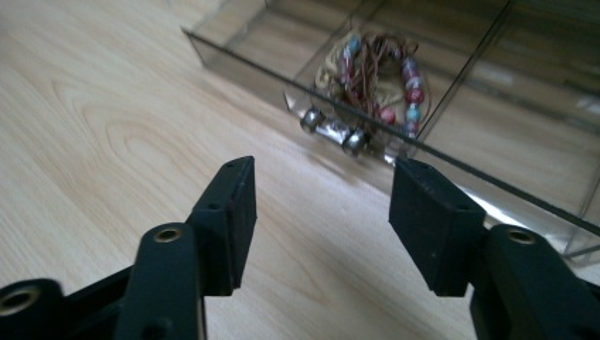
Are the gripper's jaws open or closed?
Open

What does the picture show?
A black gripper reaches over a wood-grain surface towards a clear divided drawer with a metal handle and beaded jewellery inside.

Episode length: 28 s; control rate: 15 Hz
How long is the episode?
28 s

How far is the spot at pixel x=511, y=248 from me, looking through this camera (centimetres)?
6 cm, roughly.

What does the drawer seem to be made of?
It seems to be made of clear plastic.

